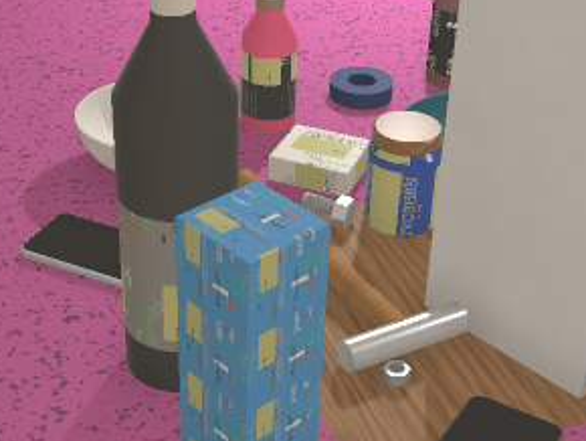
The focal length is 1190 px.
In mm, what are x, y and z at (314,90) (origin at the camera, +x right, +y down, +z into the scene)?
(24, -147, 1352)

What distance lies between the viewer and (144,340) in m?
0.892

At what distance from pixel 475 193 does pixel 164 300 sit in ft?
0.834

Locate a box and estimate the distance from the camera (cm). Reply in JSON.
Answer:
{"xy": [251, 338], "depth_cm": 73.1}

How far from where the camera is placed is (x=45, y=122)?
126.8 centimetres

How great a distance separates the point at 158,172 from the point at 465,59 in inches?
9.71

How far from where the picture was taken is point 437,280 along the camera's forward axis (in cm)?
99.1

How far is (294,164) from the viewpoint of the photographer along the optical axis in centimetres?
116.0

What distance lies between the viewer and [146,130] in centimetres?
79.0

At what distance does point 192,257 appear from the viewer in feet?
2.431

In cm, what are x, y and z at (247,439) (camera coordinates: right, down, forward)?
(-3.0, 14.3, 77.4)

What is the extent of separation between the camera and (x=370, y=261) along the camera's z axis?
106.6 cm

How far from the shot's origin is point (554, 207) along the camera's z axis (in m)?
0.870
